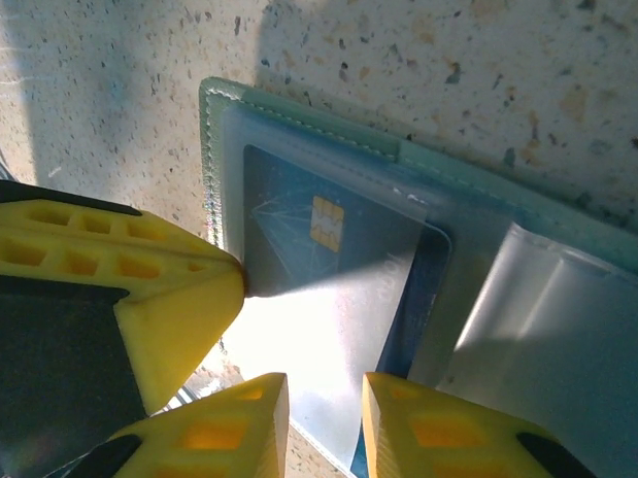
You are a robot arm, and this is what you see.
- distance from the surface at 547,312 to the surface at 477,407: 2cm
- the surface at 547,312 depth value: 6cm
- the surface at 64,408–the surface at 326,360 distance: 6cm
